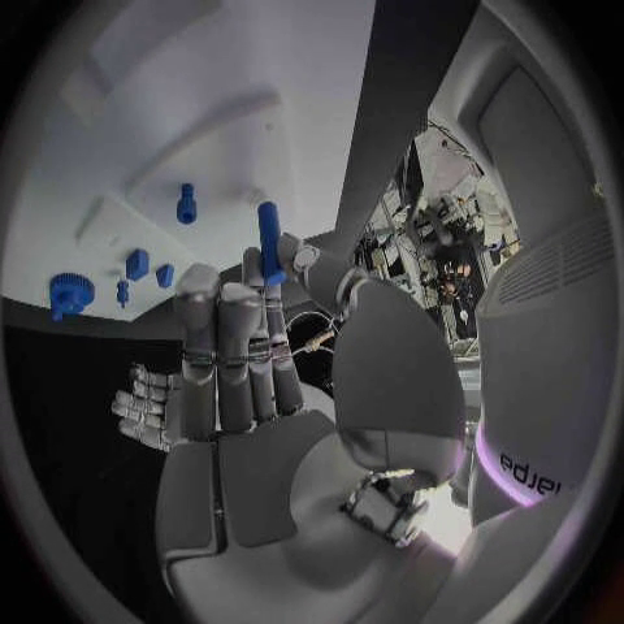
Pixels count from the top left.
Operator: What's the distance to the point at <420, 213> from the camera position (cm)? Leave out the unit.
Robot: 199.4
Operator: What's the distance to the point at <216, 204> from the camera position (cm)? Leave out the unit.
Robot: 11.3
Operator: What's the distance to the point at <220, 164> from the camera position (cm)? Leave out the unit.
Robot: 8.6
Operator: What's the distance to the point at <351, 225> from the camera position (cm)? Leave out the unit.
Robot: 22.4
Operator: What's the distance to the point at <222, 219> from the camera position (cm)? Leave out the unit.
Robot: 13.1
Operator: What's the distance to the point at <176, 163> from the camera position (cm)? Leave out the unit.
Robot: 6.9
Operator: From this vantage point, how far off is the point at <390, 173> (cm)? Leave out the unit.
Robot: 14.3
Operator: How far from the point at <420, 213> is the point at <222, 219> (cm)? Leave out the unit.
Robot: 269.3
